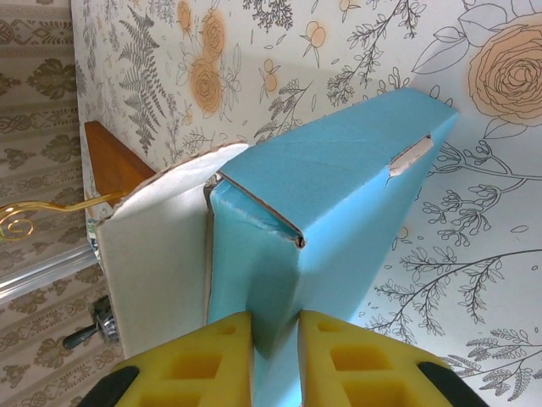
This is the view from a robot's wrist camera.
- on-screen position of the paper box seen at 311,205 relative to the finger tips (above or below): above
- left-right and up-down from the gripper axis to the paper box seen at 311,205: 1 cm right, 4 cm up
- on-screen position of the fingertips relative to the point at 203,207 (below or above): below
